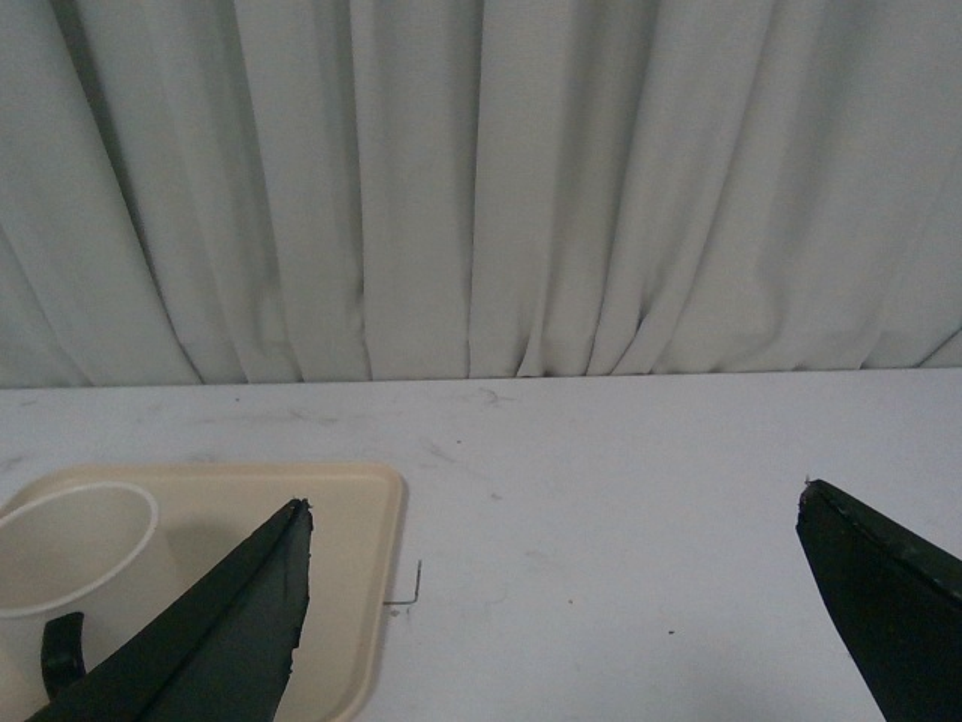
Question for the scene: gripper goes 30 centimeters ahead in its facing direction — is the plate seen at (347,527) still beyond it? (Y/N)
N
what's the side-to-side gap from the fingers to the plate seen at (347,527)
11.1 centimeters left
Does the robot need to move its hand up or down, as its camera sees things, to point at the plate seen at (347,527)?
down
